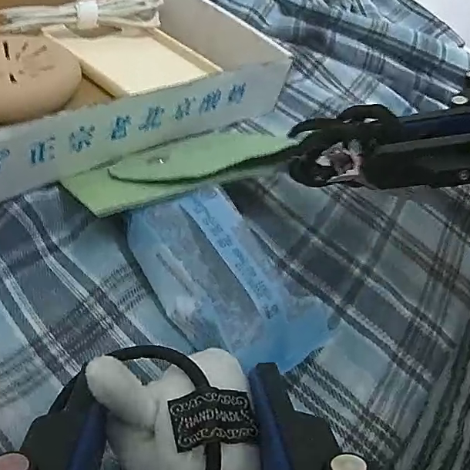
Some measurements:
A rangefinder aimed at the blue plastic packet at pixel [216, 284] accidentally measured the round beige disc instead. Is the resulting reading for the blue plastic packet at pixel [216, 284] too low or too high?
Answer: too high
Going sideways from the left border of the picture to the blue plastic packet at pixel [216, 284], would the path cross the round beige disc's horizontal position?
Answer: yes
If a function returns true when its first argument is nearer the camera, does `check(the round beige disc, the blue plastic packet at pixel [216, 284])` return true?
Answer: no
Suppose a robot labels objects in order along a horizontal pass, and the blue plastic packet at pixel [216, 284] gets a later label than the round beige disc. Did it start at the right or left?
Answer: left
